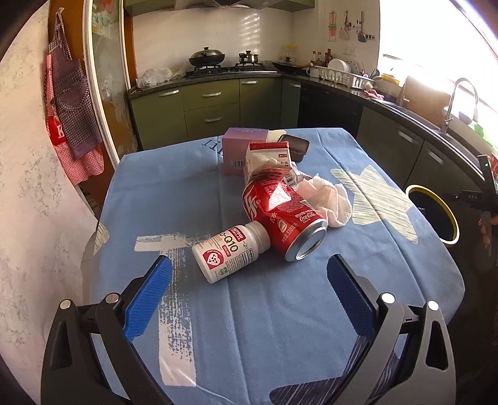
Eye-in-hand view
**Now determine: the white tissue at 330,199 or the red-and-white carton at 269,160, which is farther from the camera?**
The farther one is the white tissue.

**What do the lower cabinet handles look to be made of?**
shiny metal

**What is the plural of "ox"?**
The plural of "ox" is "oxen".

**For my lab report, what is the width of the white pill bottle at 230,252, in mm?**
44 mm

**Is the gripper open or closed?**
open

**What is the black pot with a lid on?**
The black pot is on the stove.

